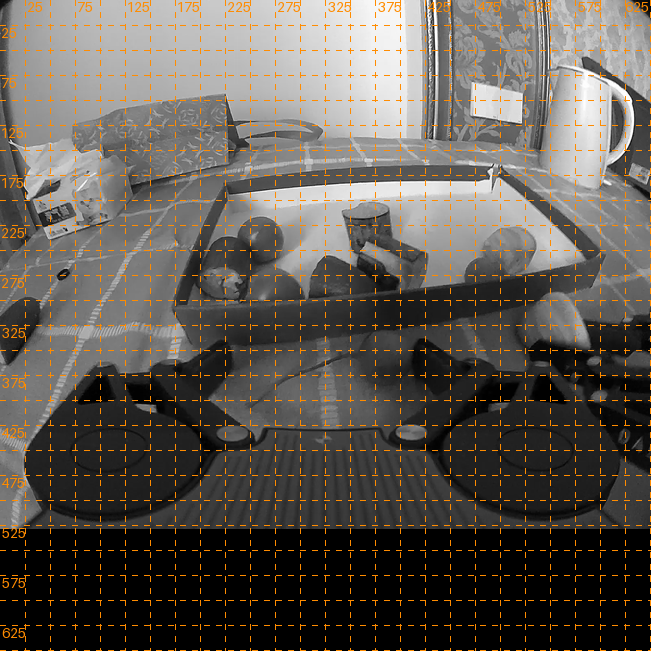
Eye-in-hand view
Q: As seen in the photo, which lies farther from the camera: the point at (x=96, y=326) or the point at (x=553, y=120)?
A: The point at (x=553, y=120)
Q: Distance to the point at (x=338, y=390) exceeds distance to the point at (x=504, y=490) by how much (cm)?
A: Approx. 11cm
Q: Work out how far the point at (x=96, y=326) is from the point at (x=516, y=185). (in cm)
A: Approx. 43cm
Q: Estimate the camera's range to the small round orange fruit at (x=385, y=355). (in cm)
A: Approx. 14cm
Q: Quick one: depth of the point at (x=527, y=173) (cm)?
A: Approx. 43cm
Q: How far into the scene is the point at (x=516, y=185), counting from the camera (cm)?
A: Approx. 29cm
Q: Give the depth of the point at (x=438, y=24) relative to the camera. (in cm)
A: Approx. 49cm
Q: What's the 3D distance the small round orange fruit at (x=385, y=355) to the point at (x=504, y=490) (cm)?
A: Approx. 10cm
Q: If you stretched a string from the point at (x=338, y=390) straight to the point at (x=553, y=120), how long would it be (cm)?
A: Approx. 63cm
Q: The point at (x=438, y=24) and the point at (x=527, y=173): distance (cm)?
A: Approx. 41cm
